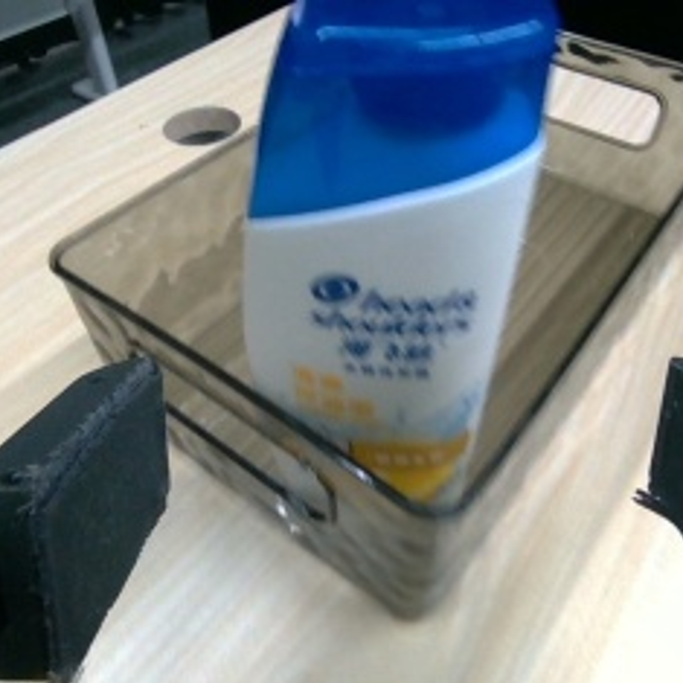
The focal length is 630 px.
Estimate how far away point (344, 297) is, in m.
0.125
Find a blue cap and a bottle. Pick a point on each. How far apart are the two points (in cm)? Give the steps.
Blue cap: pixel (408, 82), depth ≈ 9.7 cm
Bottle: pixel (399, 146), depth ≈ 10.3 cm
Difference across the image ≈ 0.8 cm
Depth difference = 10.3 - 9.7 = 0.6 cm
Total distance = √(difference across the image² + depth difference²) = √(0.8² + 0.6²) = 1.0 cm
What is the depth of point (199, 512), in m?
0.226
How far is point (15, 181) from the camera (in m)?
0.363
